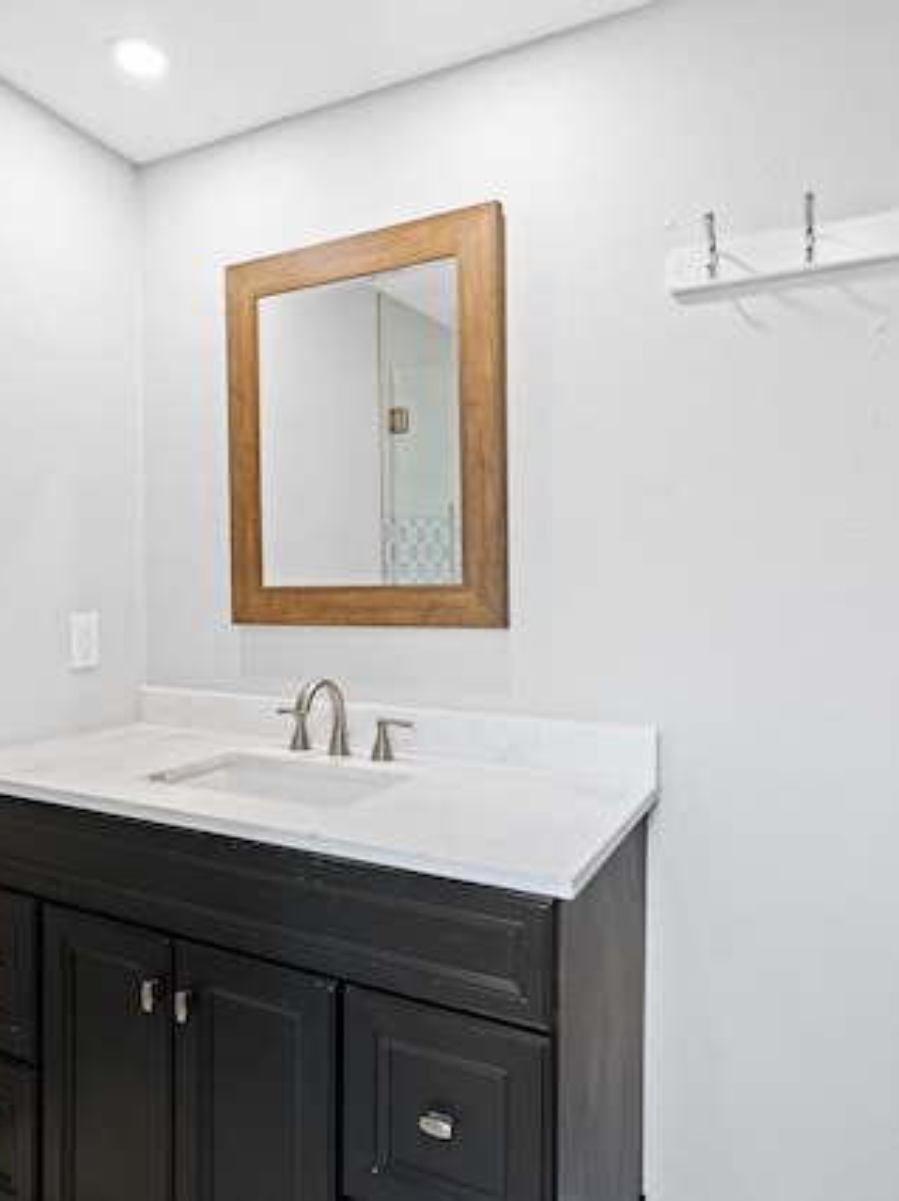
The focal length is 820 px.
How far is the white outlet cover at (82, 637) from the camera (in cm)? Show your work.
Edges: (84, 611), (85, 670)
Real span ≈ 14.1 cm
Span in pixels = √((85 - 84)² + (670 - 611)²) = 59 px
Depth = focal length · real span / span in pixels = 820 · 14.1 / 59 = 196.0 cm
